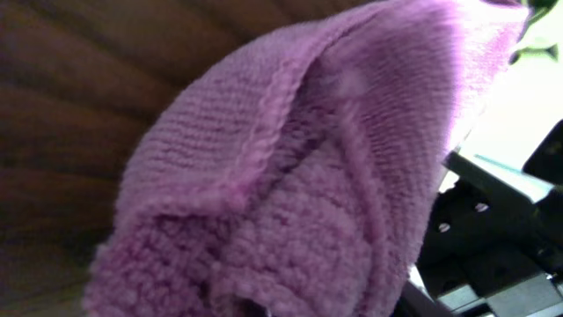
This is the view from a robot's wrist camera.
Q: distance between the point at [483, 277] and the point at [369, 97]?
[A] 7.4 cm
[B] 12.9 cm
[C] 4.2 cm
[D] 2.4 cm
[B] 12.9 cm
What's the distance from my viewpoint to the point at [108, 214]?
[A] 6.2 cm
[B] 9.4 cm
[A] 6.2 cm
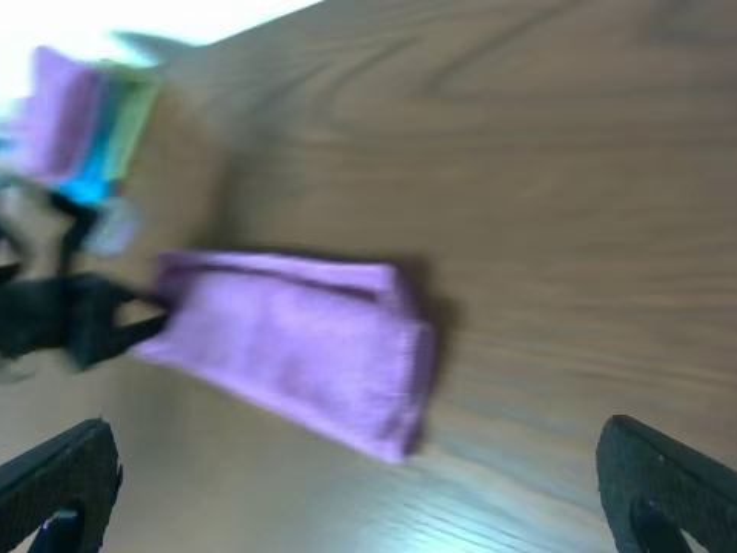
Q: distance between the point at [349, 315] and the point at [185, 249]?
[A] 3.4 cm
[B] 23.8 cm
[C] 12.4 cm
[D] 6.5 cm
[B] 23.8 cm
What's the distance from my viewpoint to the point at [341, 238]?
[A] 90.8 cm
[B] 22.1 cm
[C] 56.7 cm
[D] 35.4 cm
[D] 35.4 cm
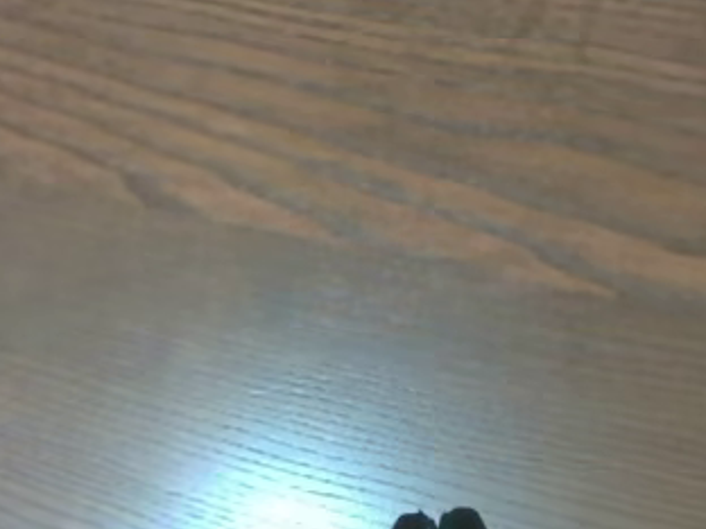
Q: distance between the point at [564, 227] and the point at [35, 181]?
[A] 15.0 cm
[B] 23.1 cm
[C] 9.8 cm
[B] 23.1 cm
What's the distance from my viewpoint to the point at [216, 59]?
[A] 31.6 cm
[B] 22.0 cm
[A] 31.6 cm
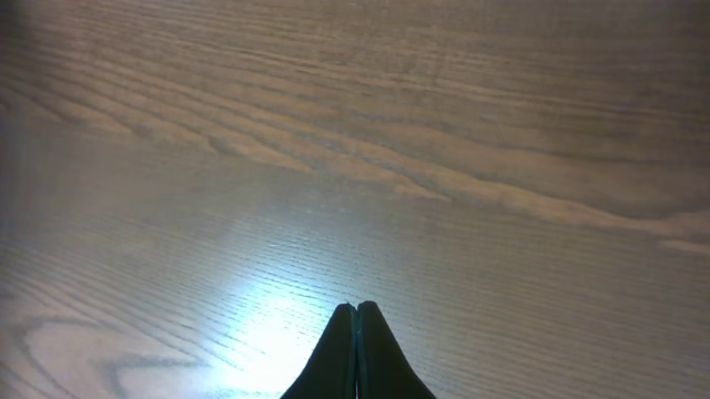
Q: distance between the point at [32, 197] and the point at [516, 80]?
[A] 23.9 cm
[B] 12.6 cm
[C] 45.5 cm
[C] 45.5 cm
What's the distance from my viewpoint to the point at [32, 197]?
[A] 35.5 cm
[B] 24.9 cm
[A] 35.5 cm
